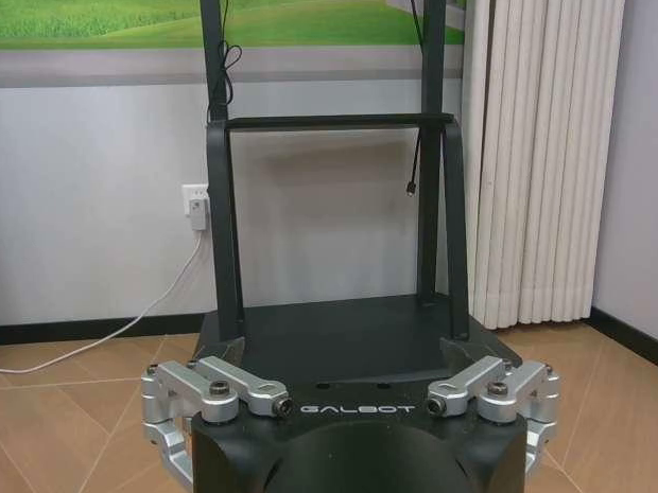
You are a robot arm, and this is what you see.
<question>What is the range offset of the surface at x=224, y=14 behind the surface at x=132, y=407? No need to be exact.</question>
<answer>by 14 cm</answer>
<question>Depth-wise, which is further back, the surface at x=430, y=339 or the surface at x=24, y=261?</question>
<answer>The surface at x=24, y=261 is more distant.</answer>
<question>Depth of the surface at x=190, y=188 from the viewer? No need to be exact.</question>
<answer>Roughly 110 cm.</answer>
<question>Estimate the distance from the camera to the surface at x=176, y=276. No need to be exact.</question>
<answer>116 cm.</answer>
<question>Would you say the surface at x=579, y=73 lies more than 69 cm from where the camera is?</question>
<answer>Yep</answer>
